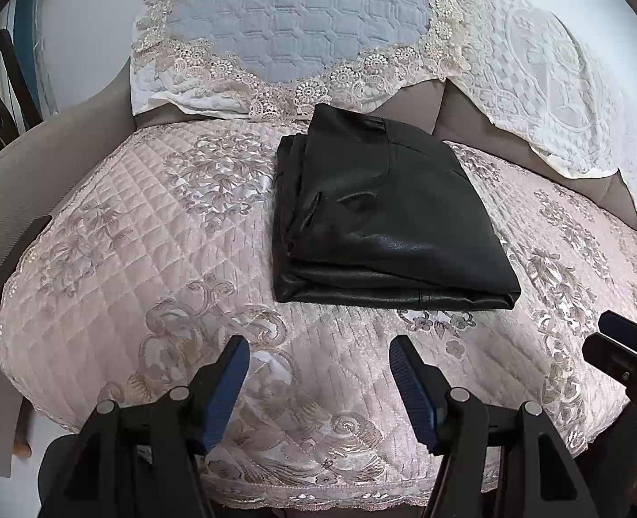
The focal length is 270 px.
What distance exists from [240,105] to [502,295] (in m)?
0.516

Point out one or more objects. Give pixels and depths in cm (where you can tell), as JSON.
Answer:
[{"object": "grey armrest", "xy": [17, 177]}, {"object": "white lace cover", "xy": [551, 76]}, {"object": "pink quilted sofa seat cover", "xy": [114, 248], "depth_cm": 21.5}]

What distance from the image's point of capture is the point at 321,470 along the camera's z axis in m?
0.124

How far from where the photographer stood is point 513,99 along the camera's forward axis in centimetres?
41.5

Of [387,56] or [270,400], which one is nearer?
[270,400]

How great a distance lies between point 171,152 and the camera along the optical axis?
14.18 inches

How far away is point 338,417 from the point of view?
147 millimetres

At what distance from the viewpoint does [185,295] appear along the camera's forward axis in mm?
192

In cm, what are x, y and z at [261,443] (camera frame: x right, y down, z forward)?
(-3.4, 10.9, 13.1)

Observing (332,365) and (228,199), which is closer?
(332,365)

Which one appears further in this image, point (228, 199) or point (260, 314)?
point (228, 199)

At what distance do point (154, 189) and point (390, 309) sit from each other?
11.84 inches

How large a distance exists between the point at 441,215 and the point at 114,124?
637mm

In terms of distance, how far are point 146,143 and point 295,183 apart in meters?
0.349

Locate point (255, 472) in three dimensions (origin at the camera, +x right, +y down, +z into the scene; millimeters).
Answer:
(-37, 124, 119)

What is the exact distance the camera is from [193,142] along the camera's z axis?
388mm

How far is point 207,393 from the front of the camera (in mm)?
72

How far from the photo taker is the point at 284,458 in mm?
127
